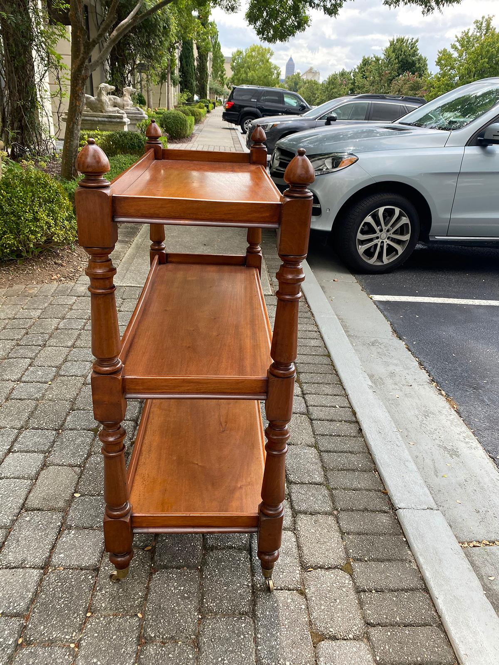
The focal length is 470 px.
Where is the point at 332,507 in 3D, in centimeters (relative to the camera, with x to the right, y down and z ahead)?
(40, 85, 229)

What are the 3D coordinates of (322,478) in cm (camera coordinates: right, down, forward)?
(38, 76, 246)

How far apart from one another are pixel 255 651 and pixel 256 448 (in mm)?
815

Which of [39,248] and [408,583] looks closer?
[408,583]

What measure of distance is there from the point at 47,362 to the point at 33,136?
24.4 ft

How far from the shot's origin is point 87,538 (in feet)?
6.68

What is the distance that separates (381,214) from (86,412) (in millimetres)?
3713

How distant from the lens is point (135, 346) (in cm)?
185

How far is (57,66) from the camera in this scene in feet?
29.3

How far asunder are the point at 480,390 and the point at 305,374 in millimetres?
1312

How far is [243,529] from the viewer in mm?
1845

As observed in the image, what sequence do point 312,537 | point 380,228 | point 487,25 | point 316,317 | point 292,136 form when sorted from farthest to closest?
point 487,25 → point 292,136 → point 380,228 → point 316,317 → point 312,537

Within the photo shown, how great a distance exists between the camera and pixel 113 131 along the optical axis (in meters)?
11.0

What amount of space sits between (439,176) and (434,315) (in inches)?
61.1

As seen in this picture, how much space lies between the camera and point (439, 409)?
3195 millimetres

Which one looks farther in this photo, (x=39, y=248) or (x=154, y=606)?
(x=39, y=248)

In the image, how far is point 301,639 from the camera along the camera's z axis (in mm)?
1704

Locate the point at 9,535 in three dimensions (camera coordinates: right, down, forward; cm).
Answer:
(-103, 87, 203)

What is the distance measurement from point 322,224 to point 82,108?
387 centimetres

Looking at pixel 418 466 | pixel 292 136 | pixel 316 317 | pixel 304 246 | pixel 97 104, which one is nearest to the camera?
pixel 304 246

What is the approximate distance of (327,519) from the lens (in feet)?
7.29

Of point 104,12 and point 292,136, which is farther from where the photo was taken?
point 104,12

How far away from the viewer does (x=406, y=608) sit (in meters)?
1.84
